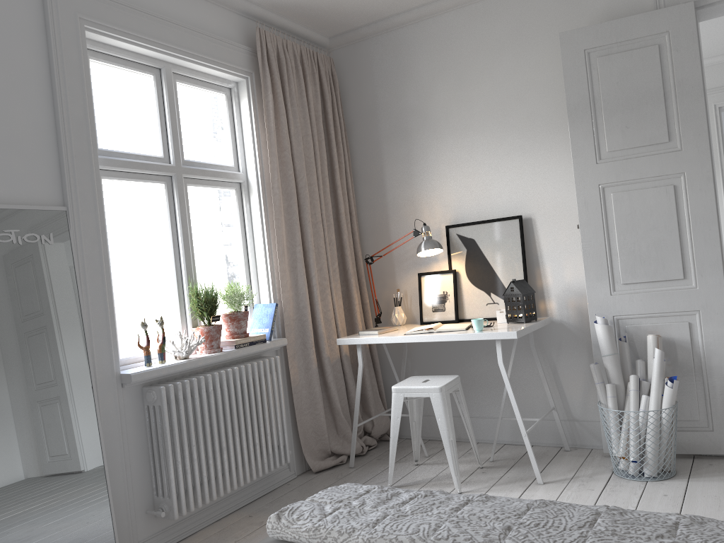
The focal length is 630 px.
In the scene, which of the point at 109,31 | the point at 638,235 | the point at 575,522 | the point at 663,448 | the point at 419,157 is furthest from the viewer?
the point at 419,157

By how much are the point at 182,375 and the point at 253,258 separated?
0.88 metres

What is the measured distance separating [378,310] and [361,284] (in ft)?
0.80

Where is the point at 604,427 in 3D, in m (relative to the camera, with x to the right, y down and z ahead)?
(1.23, 0.80, 3.17)

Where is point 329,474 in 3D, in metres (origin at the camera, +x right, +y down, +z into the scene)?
(-0.19, 1.20, 3.65)

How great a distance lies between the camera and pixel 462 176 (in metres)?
3.96

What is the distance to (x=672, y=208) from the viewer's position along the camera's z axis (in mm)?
3270

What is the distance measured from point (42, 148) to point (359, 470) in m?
2.39

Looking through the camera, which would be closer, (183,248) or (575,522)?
(575,522)

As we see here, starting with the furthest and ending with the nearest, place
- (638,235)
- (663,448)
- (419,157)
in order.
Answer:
(419,157) → (638,235) → (663,448)

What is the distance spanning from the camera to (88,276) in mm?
2651

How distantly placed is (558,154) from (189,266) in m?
2.17

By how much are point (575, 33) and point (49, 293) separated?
2925 mm

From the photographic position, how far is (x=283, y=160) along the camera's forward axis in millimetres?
3728

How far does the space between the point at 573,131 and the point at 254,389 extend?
2.22 m

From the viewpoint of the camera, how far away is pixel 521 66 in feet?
12.2

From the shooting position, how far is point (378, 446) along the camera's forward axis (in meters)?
4.13

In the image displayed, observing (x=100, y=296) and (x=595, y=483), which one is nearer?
(x=100, y=296)

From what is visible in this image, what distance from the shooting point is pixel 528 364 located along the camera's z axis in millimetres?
3799

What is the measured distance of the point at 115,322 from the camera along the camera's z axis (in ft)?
9.45

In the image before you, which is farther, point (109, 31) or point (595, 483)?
point (595, 483)

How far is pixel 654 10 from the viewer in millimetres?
3324

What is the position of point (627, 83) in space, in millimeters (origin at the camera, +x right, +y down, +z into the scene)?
(1410, -989, 3331)
